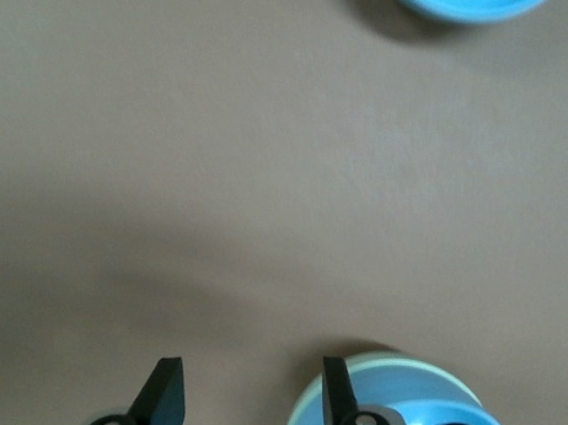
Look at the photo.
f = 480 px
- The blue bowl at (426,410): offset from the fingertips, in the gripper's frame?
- right by 3.3 inches / down by 2.1 inches / forward by 3.1 inches
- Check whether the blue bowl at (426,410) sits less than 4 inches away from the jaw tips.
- no
